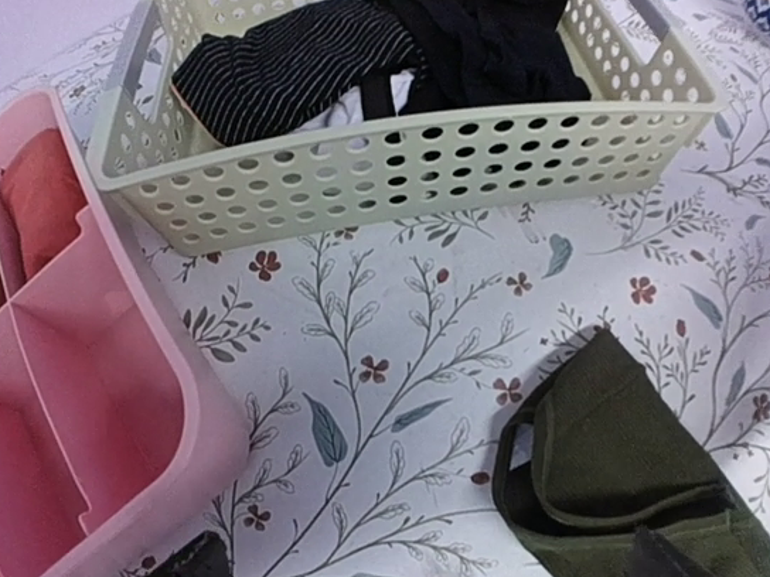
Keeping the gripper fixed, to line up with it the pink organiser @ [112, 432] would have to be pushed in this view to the right.
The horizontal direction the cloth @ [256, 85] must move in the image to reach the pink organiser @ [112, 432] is left.
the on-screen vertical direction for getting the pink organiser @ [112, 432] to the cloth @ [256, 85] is up
